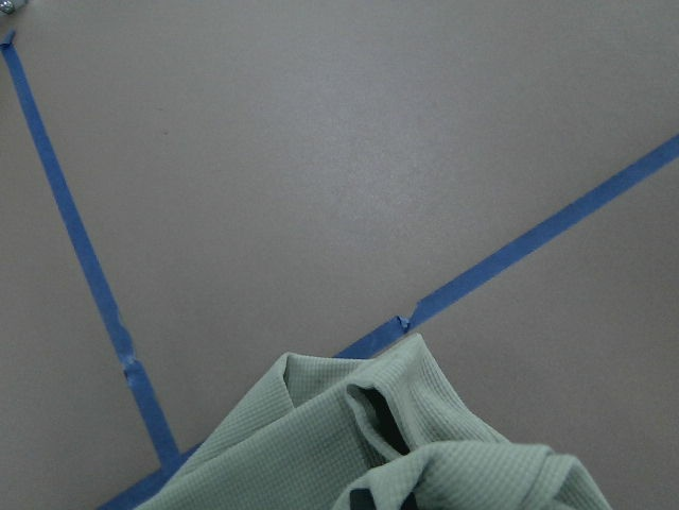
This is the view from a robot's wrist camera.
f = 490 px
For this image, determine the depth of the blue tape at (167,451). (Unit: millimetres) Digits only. 228
